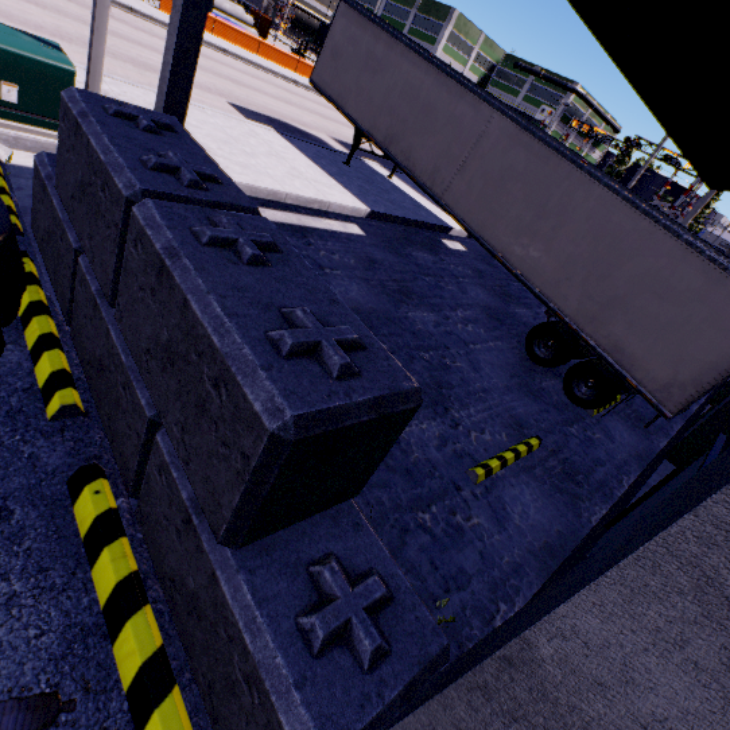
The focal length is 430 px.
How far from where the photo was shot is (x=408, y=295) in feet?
32.2

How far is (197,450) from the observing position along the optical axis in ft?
7.55

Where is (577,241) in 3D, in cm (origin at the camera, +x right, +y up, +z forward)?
(469, 274, 929)

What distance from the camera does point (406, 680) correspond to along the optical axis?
2.20 m

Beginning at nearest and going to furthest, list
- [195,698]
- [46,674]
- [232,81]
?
[46,674], [195,698], [232,81]

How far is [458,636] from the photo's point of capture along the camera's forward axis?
14.8 ft

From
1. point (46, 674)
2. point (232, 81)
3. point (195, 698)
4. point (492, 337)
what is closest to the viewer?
point (46, 674)

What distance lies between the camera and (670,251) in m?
8.13

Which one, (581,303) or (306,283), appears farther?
(581,303)

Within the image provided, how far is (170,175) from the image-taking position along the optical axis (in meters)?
3.08

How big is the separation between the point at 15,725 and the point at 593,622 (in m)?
2.69

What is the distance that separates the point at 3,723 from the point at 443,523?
4282mm

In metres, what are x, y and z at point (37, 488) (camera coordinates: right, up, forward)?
(-2.19, -0.81, 2.98)

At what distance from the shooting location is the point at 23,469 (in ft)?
9.94

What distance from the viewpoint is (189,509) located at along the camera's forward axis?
245 cm

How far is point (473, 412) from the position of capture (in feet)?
24.9

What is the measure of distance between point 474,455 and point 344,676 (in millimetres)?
4982

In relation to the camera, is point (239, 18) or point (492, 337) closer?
point (492, 337)

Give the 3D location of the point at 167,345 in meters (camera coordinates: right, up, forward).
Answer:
(-1.11, 0.12, 2.45)

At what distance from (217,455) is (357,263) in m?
8.13

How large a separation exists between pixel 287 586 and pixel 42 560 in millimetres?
1591

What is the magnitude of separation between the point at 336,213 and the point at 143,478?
962 centimetres

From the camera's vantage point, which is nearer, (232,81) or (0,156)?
(0,156)
